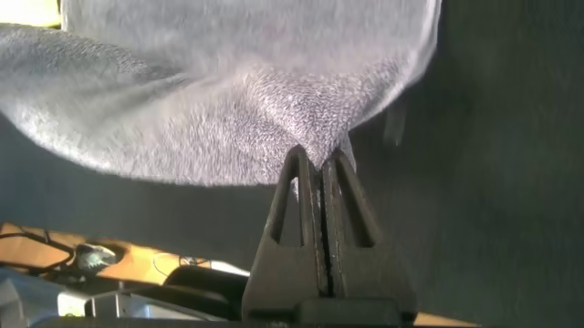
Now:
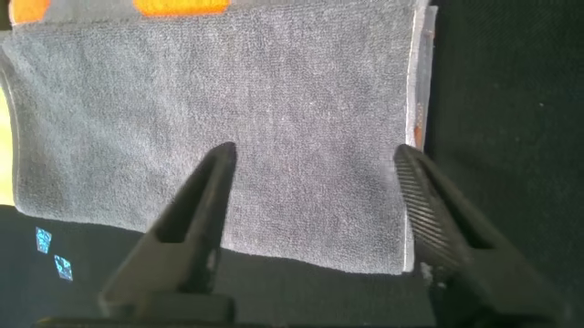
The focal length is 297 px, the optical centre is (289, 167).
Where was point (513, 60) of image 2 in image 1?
out of view
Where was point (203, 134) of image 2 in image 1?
out of view
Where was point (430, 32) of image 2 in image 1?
out of view
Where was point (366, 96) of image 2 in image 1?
out of view
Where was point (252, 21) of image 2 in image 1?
out of view
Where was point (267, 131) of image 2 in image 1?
out of view
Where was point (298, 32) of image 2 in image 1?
out of view
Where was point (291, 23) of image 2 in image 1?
out of view
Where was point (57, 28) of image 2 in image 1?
out of view
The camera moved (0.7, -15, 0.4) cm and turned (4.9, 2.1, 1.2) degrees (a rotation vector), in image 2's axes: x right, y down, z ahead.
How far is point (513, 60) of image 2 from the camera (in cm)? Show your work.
Match in image 1: out of view, so can't triangulate
Estimated depth ≈ 16.9 cm
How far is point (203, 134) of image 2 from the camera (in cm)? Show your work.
Match in image 1: out of view, so can't triangulate
Estimated depth ≈ 22.0 cm
